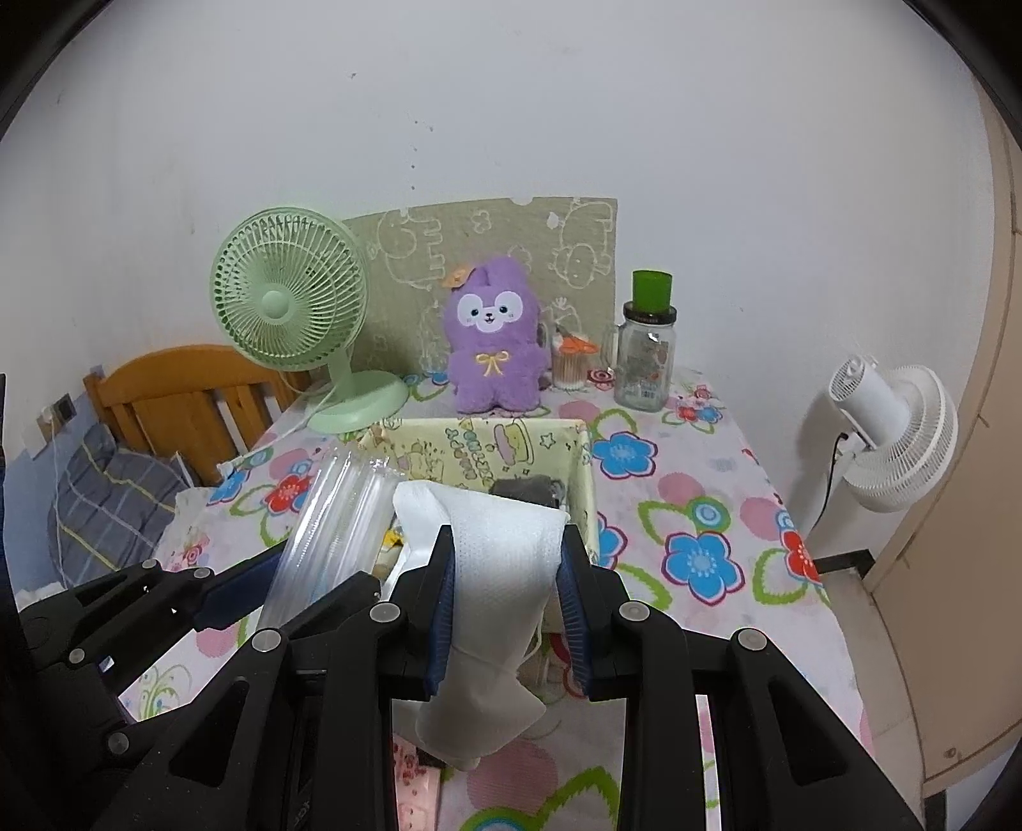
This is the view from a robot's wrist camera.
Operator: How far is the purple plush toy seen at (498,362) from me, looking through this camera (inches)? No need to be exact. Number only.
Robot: 20
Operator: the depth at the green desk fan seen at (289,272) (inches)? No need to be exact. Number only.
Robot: 14
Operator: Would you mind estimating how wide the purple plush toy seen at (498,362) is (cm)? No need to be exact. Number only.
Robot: 12
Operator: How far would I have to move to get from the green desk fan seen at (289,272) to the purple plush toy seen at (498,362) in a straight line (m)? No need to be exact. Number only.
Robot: 0.29
